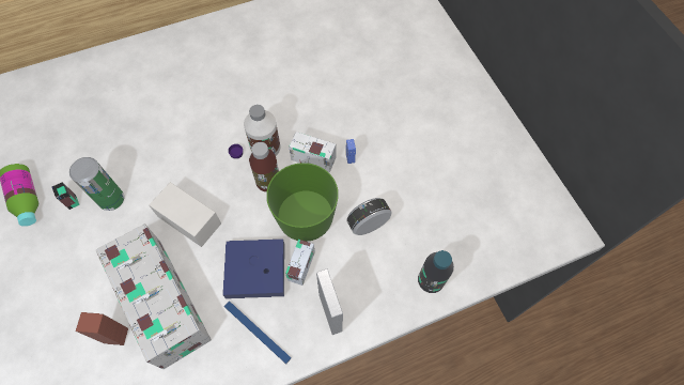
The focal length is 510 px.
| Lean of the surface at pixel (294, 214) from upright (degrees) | 90 |
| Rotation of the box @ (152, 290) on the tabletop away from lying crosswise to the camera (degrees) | 57 |
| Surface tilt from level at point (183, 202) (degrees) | 0 |
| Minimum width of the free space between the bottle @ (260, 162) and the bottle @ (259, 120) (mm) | 24 |
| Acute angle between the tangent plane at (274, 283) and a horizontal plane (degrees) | 0 |
